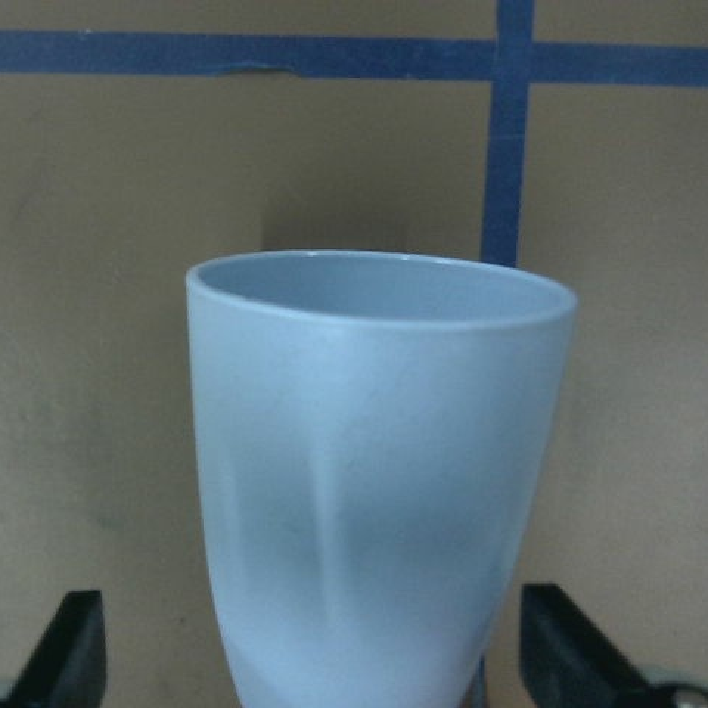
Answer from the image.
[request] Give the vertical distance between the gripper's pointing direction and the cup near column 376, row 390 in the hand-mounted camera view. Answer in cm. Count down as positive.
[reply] -5.7
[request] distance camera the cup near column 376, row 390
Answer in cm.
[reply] 11.0
